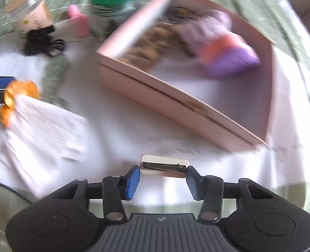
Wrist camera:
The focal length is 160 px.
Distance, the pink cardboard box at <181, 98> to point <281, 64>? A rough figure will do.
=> Roughly 11 inches.
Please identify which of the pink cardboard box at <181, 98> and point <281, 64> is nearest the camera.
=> The pink cardboard box at <181, 98>.
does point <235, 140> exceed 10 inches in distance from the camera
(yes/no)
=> No.
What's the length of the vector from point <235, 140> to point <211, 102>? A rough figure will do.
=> Roughly 3 inches.
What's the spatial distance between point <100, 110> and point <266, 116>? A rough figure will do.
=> Roughly 8 inches.
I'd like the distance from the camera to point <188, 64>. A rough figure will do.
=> Roughly 9 inches.
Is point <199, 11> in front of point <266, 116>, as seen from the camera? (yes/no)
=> No.
